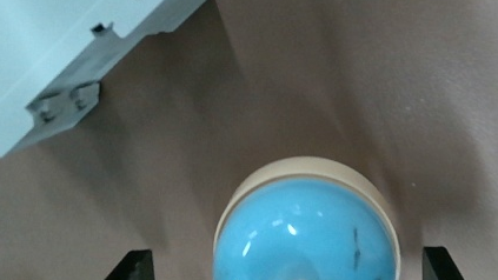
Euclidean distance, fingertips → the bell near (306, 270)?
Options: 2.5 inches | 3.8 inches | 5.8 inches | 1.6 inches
1.6 inches
